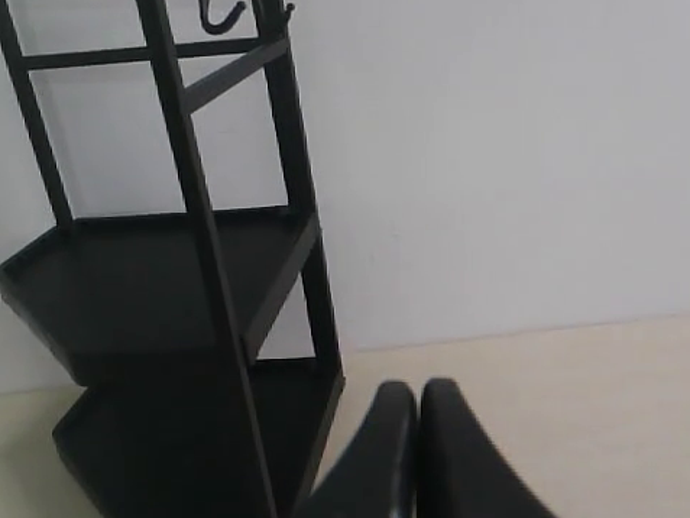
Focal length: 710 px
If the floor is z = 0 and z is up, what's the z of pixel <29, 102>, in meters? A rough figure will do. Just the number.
0.29
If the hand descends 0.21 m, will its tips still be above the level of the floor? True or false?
true
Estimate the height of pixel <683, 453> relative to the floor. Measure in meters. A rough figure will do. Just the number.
0.00
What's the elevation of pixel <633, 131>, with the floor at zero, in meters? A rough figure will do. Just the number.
0.20
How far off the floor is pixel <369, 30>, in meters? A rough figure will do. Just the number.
0.31
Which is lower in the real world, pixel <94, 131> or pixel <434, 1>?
pixel <94, 131>
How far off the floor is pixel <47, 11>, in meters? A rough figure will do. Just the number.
0.35
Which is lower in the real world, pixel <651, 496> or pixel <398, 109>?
pixel <651, 496>
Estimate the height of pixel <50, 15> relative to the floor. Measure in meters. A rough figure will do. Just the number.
0.35
